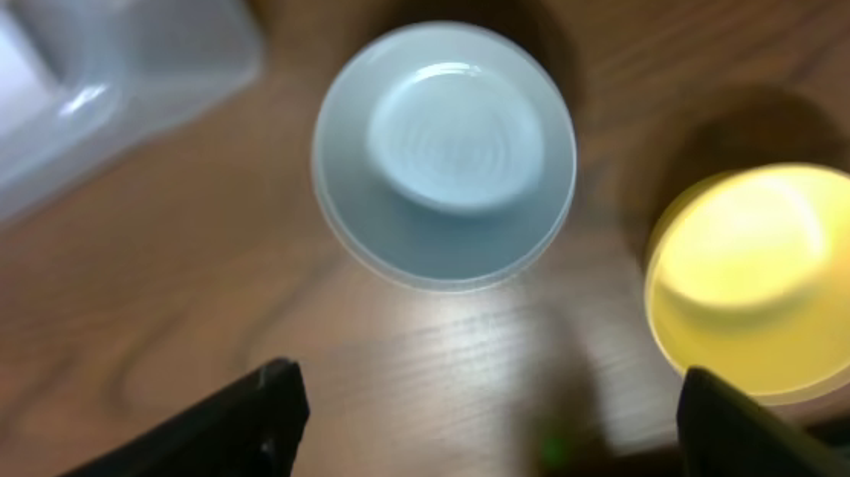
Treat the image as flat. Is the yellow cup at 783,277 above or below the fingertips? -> above
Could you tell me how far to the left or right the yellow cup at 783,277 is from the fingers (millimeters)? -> right by 164 millimeters
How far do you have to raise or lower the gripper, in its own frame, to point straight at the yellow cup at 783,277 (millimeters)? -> down by 70 millimeters
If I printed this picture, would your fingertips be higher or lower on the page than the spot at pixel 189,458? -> higher
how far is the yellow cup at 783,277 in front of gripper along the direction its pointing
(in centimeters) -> 16.5 centimeters
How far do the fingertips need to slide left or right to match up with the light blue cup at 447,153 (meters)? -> left by 0.022 meters
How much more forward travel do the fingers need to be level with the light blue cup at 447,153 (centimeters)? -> 18.8 centimeters
